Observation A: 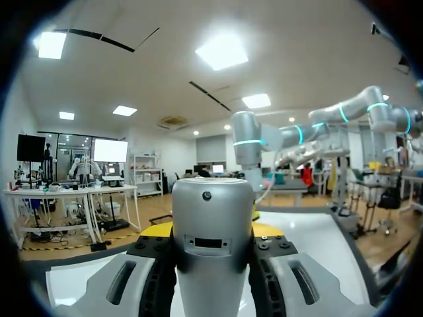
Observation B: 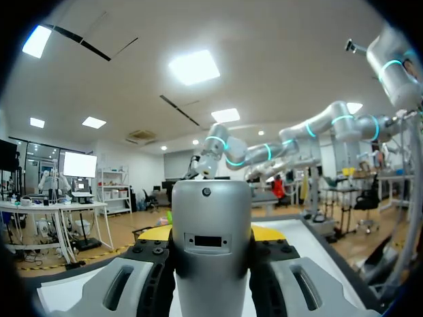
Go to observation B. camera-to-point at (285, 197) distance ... 4.37 m
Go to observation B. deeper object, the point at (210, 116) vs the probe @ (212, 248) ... The point at (210, 116)
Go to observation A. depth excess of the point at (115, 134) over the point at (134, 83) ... 2.54 m
